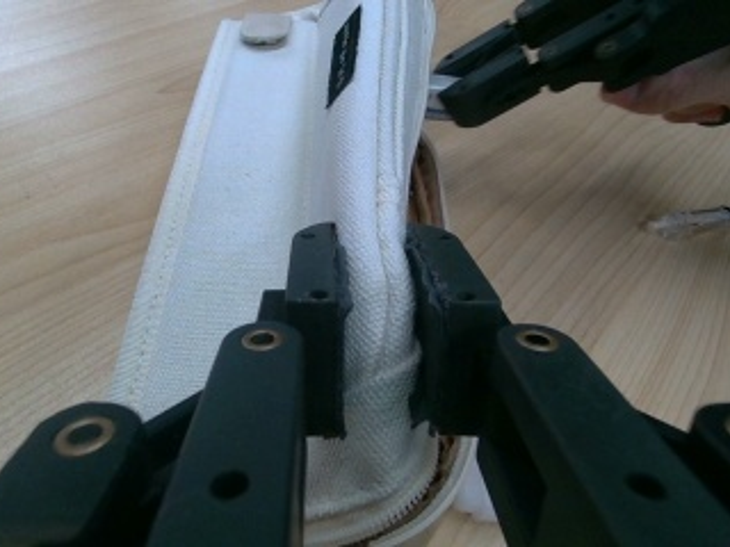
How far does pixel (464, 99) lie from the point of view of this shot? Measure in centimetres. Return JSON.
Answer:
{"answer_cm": 22.1}
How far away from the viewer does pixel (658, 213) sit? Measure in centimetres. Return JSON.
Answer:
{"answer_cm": 29.2}
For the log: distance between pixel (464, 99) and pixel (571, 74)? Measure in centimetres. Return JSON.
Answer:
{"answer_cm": 4.3}
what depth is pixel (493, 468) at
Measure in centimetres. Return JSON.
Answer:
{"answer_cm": 8.0}
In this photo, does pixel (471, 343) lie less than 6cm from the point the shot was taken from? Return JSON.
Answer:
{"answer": false}
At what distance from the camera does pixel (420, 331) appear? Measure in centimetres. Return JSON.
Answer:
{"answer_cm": 9.9}
